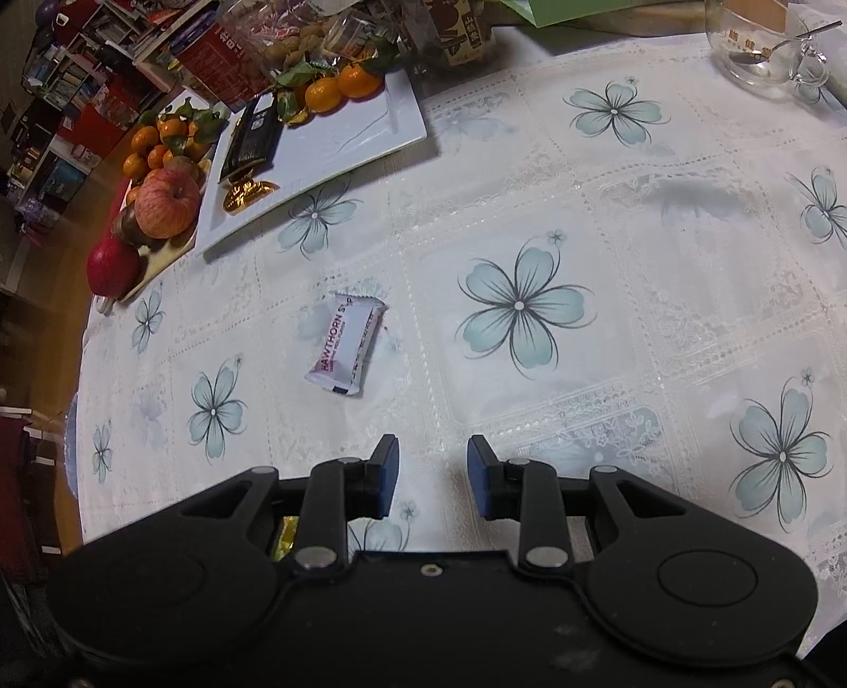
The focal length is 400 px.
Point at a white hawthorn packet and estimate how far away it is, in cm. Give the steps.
Location: (336, 371)
Opposite edges: (329, 390), (363, 296)
Apparent span = sqrt((363 - 329)^2 + (390 - 296)^2) = 100 px
Real span: about 6.3 cm
Depth = focal length * real span / apparent span = 400 * 6.3 / 100 = 25.2 cm
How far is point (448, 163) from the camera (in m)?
0.275
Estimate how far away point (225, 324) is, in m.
0.309
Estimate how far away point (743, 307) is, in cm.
17.7
